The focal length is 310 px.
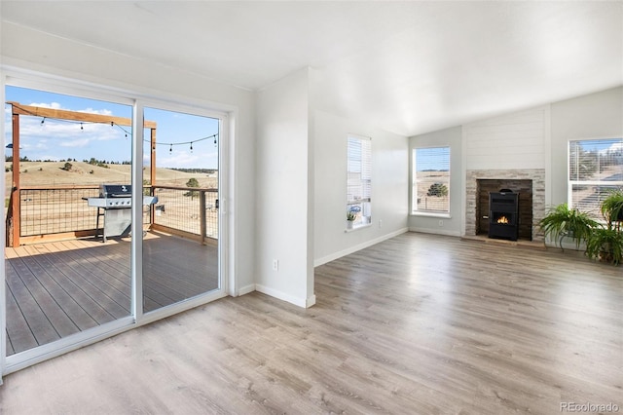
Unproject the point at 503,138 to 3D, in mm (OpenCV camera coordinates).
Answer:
(4046, -1444, 6465)

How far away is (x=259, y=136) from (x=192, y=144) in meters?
0.75

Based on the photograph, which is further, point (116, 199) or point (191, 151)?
point (191, 151)

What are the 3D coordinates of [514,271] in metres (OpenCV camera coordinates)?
(2.94, 0.92, 4.45)

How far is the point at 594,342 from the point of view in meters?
2.46

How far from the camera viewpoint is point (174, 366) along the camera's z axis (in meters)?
2.14

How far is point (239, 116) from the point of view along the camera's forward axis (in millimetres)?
3410

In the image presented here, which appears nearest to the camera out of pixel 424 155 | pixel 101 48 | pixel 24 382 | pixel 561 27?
pixel 24 382

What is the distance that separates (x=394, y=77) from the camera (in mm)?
3590

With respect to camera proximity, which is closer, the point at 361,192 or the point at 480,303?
the point at 480,303

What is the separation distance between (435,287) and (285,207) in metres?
2.08

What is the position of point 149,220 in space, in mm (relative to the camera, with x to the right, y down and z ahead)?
(-1502, 122, 2846)

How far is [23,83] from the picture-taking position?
2.15 meters

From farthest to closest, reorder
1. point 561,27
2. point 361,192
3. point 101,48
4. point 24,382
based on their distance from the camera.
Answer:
1. point 361,192
2. point 561,27
3. point 101,48
4. point 24,382

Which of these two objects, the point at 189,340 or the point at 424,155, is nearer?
the point at 189,340

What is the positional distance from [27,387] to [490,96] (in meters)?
6.19

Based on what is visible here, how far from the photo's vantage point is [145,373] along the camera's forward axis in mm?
2057

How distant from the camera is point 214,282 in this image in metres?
3.46

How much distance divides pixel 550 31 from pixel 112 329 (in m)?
4.79

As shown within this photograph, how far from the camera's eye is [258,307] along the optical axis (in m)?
3.15

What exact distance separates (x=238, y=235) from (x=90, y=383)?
181 centimetres

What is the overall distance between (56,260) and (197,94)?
1871 millimetres

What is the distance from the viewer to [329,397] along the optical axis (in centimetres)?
184
